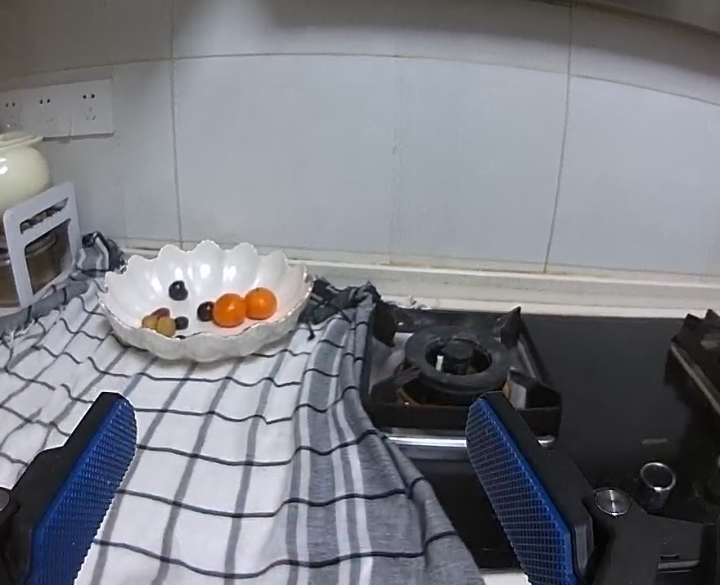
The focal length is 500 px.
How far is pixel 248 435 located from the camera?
0.478 m

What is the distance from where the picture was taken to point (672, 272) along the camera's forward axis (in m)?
0.767

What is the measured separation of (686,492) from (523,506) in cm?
46.2

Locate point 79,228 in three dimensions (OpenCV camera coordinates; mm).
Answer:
(-473, -104, 756)

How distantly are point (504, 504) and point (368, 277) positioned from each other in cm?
68.5

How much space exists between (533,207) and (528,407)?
361 millimetres

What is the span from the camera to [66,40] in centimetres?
63.9

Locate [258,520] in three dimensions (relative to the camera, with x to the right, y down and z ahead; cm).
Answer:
(-8.0, 19.2, 38.4)

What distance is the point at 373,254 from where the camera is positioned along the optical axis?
780mm

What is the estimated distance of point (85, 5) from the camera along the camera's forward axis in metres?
0.615

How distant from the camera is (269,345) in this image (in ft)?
2.053

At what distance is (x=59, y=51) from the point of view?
0.647 meters

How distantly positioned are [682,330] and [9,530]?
0.768 meters

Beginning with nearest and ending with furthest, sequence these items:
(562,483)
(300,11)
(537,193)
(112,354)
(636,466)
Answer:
(562,483), (636,466), (112,354), (300,11), (537,193)

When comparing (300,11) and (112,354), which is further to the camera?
(300,11)

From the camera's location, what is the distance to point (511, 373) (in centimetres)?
50.1

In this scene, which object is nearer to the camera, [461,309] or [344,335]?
[344,335]

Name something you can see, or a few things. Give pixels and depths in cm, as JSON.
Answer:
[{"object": "oranges", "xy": [235, 308], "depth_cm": 64.3}, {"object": "gas hob", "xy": [466, 369], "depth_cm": 55.5}]
